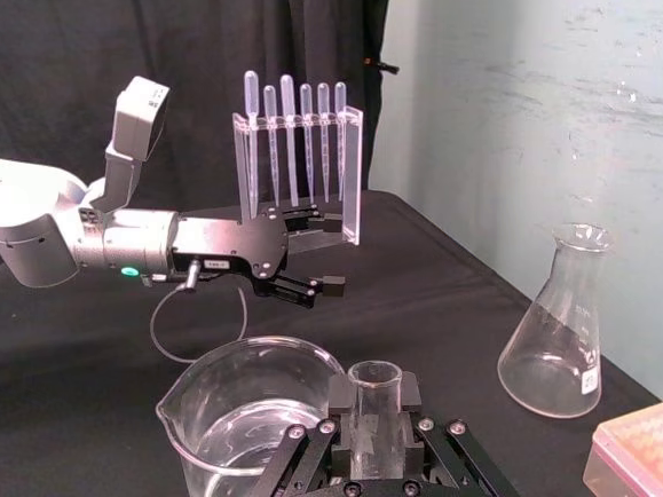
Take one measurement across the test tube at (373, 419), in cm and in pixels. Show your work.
Physical size ≈ 1.7 cm
Opposite edges: (350, 420), (401, 419)
Size in pixels = sqrt((401 - 350)^2 + (420 - 419)^2) = 51 px
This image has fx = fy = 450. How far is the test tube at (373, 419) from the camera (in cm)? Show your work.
Depth = focal length * physical size / size in pixels = 450 * 1.7 / 51 = 15.0 cm
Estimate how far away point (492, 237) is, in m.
1.025
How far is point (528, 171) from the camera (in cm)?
88.0
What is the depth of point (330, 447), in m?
0.143
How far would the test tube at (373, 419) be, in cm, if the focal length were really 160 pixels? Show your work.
Depth = focal length * physical size / size in pixels = 160 * 1.7 / 51 = 5.3 cm
